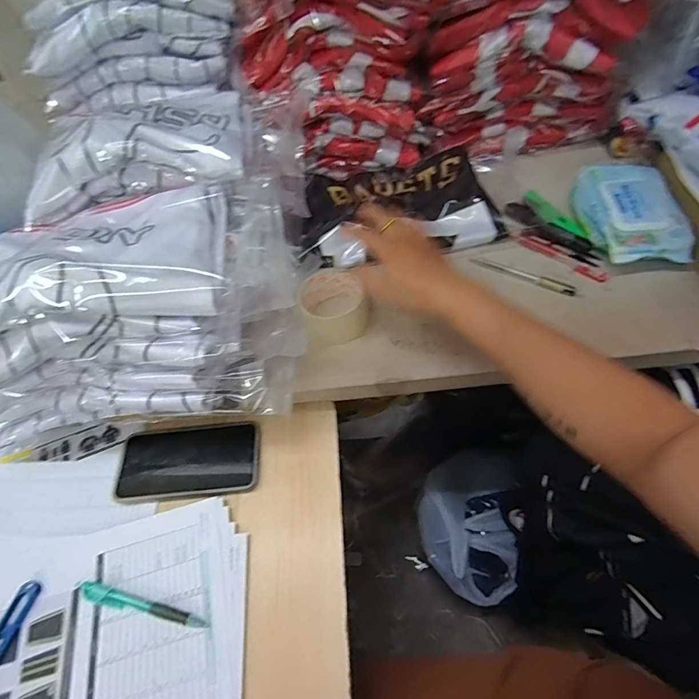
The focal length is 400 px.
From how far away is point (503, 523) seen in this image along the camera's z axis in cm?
76.7

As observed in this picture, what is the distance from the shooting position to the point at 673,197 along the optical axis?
48.0 centimetres

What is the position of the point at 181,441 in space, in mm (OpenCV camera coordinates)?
(-227, 124, 534)

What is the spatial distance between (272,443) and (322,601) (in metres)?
0.174

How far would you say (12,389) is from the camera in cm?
39.2

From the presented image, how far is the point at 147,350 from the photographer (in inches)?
14.66

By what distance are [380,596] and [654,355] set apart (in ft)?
2.720

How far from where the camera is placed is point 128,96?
55.0 centimetres

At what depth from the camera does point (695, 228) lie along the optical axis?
44.9 cm

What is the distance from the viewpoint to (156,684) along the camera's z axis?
359mm

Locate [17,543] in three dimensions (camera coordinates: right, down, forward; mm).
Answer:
(-367, 214, 437)

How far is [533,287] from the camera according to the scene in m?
0.484

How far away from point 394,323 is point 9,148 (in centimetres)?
50.9

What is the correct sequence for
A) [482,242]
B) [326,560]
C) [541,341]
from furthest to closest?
[482,242] → [326,560] → [541,341]

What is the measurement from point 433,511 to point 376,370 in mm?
480

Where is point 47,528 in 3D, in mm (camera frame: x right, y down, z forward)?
(-340, 201, 445)

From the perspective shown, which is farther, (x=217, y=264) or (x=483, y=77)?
(x=483, y=77)

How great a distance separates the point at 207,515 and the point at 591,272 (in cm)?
53.3

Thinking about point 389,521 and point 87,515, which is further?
point 389,521

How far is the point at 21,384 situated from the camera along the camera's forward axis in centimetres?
39.0

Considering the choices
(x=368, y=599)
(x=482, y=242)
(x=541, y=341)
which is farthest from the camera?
(x=368, y=599)

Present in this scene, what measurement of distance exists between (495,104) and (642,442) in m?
0.519

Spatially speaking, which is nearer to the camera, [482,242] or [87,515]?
[87,515]
